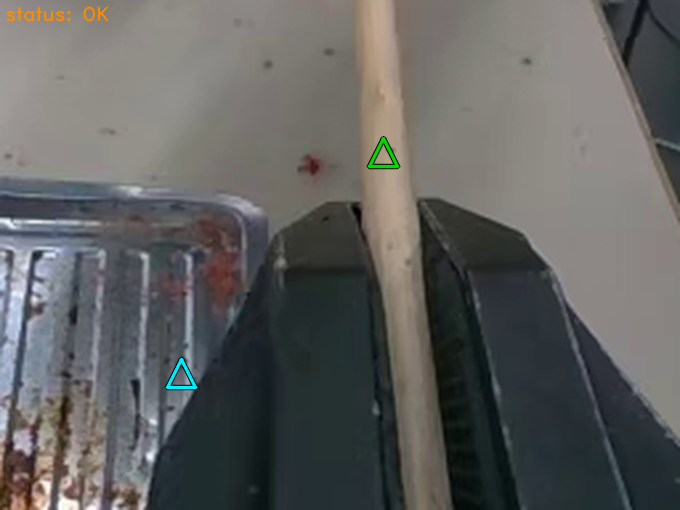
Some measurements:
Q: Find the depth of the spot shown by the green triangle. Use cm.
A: 10 centimeters
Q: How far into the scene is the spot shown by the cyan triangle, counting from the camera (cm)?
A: 27 centimeters
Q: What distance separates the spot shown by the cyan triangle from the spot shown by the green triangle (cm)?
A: 19 centimeters
